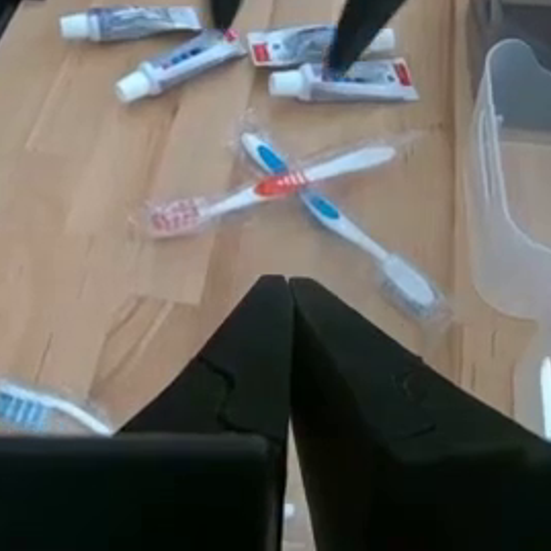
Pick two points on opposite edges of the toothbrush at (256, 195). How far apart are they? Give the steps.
Physical size ≈ 15.5 cm
Edge pixels: (147, 226), (394, 157)
Size in the image = √((394 − 147)² + (226 − 157)²) = 256 px
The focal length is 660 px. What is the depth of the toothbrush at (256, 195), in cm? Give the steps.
Distance = focal length × physical size ÷ size in the image = 660 × 15.5 ÷ 256 = 40.0 cm
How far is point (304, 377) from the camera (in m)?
0.085
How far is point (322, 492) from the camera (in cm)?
7.9
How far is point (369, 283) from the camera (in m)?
0.360
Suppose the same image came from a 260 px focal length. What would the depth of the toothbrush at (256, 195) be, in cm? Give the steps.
Distance = focal length × physical size ÷ size in the image = 260 × 15.5 ÷ 256 = 15.7 cm
